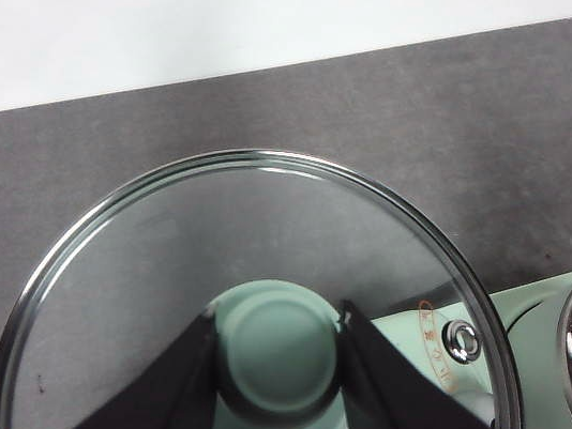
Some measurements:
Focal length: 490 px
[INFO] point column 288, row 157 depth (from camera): 6.8 inches
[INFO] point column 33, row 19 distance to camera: 16.2 inches
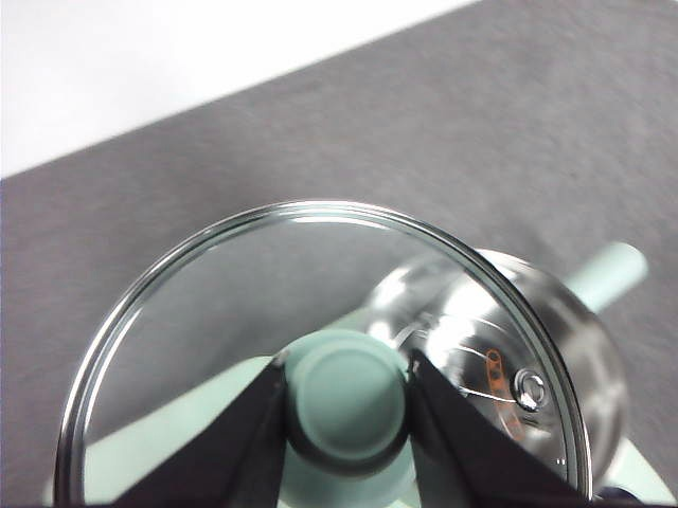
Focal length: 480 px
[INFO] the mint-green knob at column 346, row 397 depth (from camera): 4.1 inches
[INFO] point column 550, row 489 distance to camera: 2.7 inches
